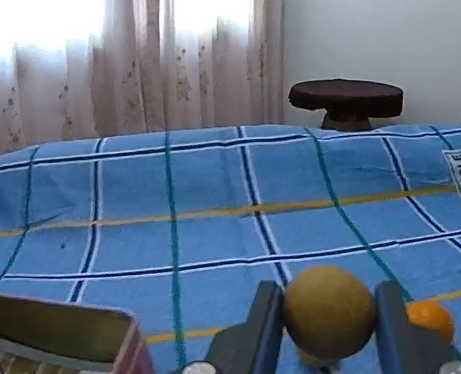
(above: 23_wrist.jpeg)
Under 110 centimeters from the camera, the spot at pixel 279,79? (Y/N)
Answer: N
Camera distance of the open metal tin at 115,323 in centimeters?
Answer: 20.5
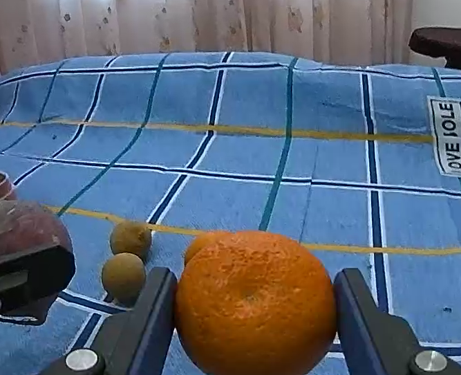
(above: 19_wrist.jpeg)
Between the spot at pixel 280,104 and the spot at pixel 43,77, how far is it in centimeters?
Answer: 32.8
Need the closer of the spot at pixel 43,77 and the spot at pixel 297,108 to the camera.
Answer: spot at pixel 297,108
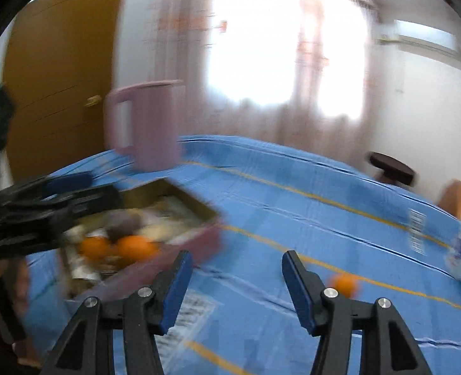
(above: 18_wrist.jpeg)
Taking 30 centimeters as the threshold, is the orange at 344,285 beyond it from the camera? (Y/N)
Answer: N
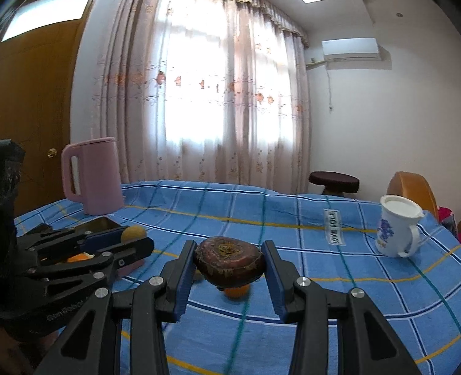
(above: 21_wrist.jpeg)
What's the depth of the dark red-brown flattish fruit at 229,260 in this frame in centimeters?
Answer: 9.7
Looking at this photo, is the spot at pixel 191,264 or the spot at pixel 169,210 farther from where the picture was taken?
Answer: spot at pixel 169,210
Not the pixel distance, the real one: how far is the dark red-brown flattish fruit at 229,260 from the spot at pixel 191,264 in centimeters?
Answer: 2.2
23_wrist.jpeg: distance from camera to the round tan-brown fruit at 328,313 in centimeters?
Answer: 10.4
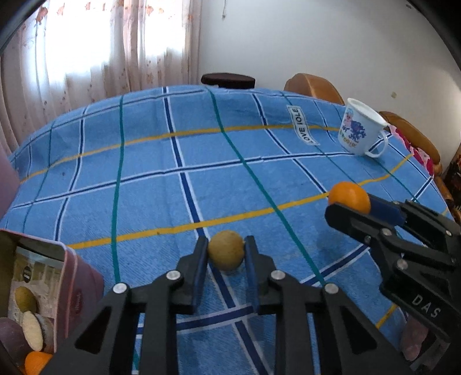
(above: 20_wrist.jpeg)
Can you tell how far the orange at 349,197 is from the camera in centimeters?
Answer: 10.5
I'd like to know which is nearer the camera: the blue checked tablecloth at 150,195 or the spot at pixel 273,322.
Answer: spot at pixel 273,322
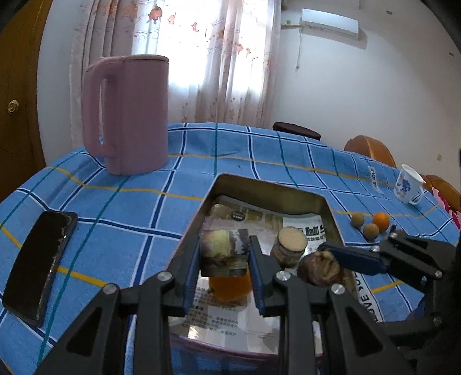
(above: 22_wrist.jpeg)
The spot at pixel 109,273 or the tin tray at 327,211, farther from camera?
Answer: tin tray at 327,211
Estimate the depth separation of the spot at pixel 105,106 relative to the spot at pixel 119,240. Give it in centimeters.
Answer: 6.3
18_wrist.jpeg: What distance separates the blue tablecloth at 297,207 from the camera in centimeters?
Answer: 32.0
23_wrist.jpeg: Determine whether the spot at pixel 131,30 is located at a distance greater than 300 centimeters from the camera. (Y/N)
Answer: N
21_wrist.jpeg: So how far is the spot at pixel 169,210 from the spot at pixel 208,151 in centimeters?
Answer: 100.1
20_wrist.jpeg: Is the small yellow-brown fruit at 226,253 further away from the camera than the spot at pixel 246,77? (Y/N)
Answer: N
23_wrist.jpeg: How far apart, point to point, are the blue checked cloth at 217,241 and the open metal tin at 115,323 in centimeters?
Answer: 15.7
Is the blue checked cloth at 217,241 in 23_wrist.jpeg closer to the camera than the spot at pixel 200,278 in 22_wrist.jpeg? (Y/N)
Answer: N
